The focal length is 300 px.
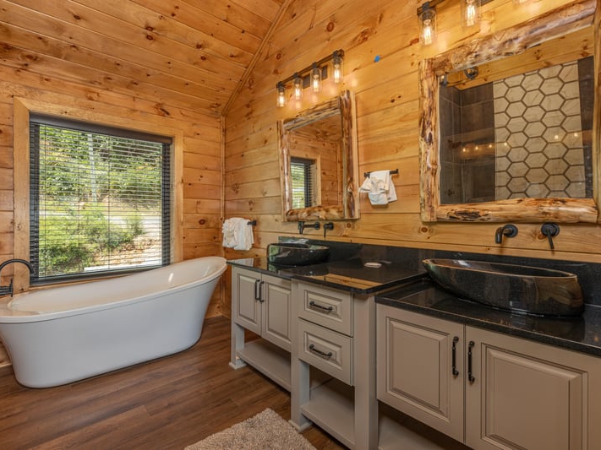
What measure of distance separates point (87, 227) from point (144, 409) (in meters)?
1.74

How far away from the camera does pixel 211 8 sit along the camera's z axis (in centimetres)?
244

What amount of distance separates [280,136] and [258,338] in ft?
6.02

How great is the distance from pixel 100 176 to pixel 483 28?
3113mm

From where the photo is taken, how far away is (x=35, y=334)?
71.7 inches

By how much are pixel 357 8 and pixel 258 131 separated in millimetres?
1366

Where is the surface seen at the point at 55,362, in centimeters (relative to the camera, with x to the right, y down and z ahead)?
(-161, 91, 194)

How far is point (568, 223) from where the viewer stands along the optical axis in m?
1.26

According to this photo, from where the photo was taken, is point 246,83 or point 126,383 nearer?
point 126,383

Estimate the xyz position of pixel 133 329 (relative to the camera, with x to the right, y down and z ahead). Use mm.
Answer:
(-1232, 771, 2183)

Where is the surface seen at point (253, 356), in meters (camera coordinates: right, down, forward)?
(-0.36, 0.99, 2.25)

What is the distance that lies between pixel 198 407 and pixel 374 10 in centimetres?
275

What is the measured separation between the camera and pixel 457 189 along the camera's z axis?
1590 mm

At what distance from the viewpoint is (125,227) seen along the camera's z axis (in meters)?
2.92

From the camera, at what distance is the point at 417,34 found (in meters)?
1.75

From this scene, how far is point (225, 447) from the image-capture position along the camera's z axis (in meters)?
1.48

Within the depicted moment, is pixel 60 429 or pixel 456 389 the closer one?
pixel 456 389

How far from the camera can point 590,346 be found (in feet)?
2.73

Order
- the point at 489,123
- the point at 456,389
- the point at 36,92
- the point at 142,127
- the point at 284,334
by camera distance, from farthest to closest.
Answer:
the point at 142,127 > the point at 36,92 > the point at 284,334 > the point at 489,123 > the point at 456,389

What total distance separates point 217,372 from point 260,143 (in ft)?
6.77

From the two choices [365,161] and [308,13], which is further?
[308,13]

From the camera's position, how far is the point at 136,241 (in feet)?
9.83

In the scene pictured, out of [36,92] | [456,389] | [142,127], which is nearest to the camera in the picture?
[456,389]
